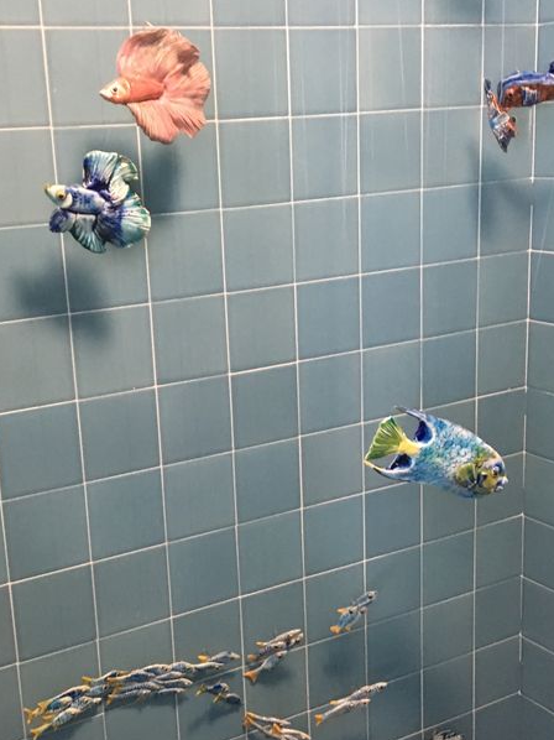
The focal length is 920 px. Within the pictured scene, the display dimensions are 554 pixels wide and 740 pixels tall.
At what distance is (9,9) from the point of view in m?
1.22

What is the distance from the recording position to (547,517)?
183 cm

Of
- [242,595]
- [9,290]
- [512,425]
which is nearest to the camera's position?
[9,290]

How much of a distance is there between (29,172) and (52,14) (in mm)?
215

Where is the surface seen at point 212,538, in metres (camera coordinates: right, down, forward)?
(-0.11, 0.28, 1.52)

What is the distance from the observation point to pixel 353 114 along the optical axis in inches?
60.2

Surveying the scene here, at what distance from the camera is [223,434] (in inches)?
59.0

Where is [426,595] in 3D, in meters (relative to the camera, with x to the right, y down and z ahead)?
(0.29, 0.44, 1.78)

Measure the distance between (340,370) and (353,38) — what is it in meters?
0.54

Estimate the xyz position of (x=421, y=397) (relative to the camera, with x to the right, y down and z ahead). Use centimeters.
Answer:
(26, 5, 170)

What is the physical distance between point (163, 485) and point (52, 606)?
25cm

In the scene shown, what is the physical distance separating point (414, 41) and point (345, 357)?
1.76 feet

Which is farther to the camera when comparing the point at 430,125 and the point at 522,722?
the point at 522,722

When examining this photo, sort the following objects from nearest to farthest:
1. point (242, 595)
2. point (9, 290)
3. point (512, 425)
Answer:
point (9, 290) < point (242, 595) < point (512, 425)

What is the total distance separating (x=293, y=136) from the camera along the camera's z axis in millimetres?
1478

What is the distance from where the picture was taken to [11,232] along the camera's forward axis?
4.18 ft

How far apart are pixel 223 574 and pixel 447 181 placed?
2.59 feet

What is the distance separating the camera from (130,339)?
54.9 inches

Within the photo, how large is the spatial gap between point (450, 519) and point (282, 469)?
15.8 inches

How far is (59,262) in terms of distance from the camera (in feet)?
4.32

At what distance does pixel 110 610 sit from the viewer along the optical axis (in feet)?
4.72

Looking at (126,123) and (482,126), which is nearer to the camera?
(126,123)
